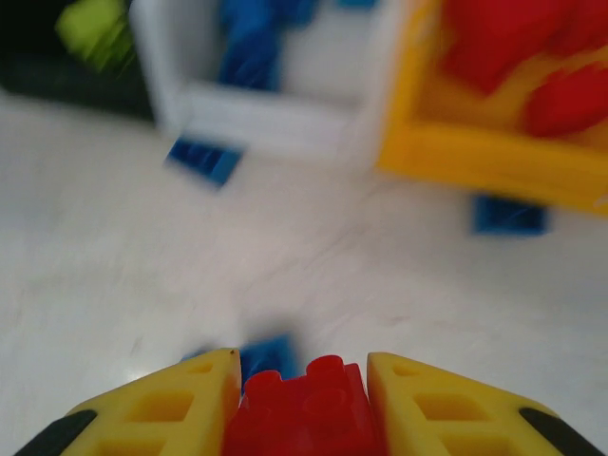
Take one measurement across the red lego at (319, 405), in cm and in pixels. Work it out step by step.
Real span: about 2.7 cm
Edge pixels: (240, 405), (369, 405)
Span in pixels = 369 - 240 = 129 px
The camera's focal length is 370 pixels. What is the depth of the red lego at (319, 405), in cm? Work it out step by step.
Depth = focal length * real span / span in pixels = 370 * 2.7 / 129 = 7.7 cm
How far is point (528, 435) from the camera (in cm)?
5.6
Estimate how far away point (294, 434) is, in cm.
7.3
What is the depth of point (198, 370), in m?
0.079
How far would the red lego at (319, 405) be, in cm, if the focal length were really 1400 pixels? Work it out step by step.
Depth = focal length * real span / span in pixels = 1400 * 2.7 / 129 = 29.3 cm
